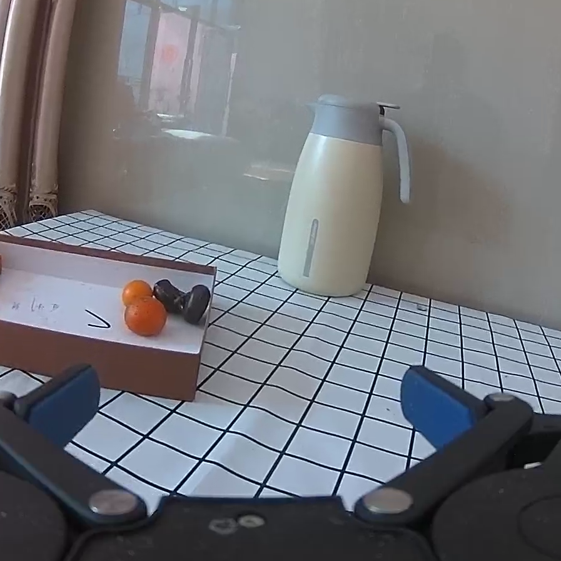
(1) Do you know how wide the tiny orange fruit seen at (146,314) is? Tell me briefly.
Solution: Looks like 4.3 cm.
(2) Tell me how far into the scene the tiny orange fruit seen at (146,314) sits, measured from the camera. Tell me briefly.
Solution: Maybe 46.1 cm.
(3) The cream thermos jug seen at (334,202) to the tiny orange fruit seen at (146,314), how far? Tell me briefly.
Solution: Straight line: 29.8 cm.
